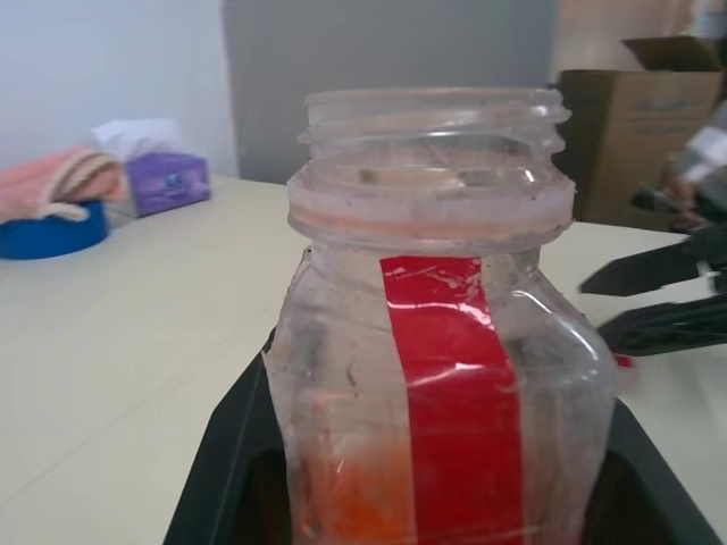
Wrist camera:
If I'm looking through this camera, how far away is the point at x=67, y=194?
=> approximately 48.7cm
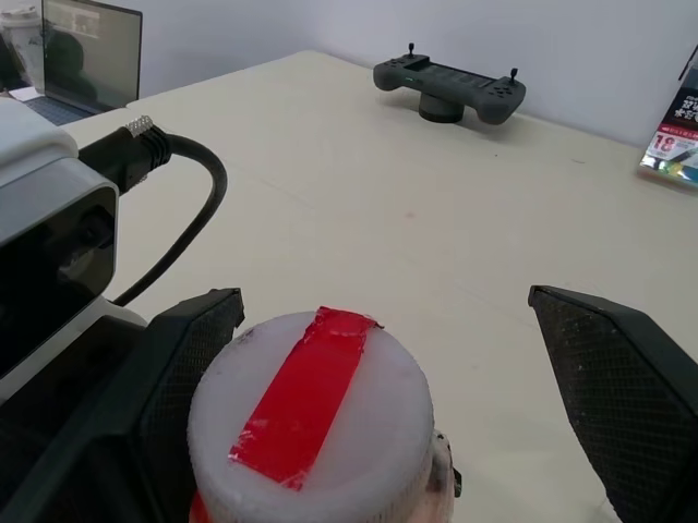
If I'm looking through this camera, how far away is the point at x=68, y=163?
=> approximately 9.0cm
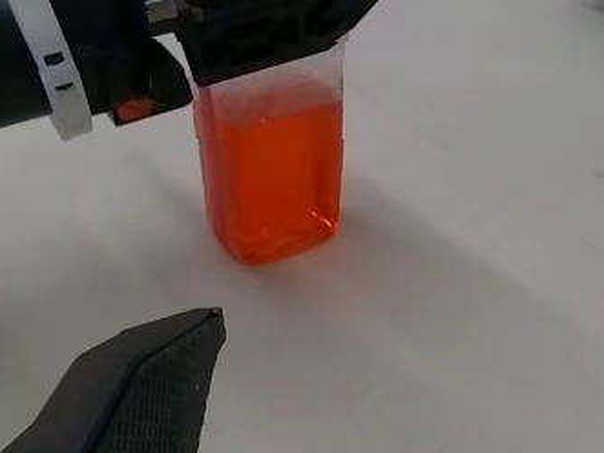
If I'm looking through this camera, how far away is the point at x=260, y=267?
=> approximately 31.8cm
